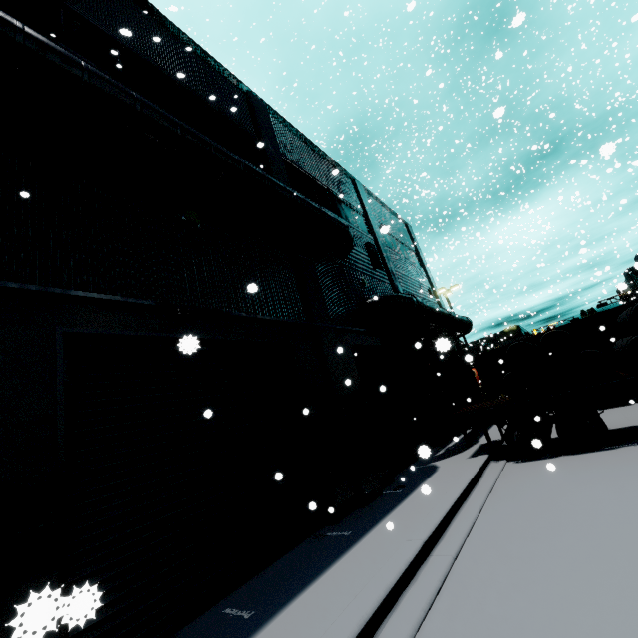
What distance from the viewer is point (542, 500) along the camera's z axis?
236 inches

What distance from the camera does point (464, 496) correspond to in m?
6.95

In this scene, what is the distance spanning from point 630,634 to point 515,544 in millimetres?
2078

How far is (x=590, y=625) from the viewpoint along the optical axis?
3.00 metres

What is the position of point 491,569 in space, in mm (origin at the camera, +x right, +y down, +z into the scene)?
(2349, 3405, 4332)

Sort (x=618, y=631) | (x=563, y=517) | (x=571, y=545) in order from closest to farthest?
(x=618, y=631)
(x=571, y=545)
(x=563, y=517)

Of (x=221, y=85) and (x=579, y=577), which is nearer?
(x=579, y=577)

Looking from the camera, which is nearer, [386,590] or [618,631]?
[618,631]

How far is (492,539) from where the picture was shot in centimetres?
511

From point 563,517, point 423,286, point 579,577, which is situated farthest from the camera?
point 423,286

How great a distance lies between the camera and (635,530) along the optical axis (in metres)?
4.27

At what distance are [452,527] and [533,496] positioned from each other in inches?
75.3

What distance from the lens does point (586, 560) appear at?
395cm

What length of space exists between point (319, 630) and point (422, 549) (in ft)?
6.86

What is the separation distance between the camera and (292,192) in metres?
9.56

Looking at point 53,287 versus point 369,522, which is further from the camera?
point 369,522

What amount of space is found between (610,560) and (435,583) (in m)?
2.09

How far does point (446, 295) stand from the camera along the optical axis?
2695 cm

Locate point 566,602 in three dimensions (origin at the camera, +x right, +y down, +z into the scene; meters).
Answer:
(2.61, 2.99, 3.37)

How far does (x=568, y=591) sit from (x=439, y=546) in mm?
1994

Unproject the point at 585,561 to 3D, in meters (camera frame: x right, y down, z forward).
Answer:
(3.29, 3.00, 3.94)

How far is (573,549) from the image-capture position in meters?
4.25

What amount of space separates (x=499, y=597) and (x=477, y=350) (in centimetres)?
4111
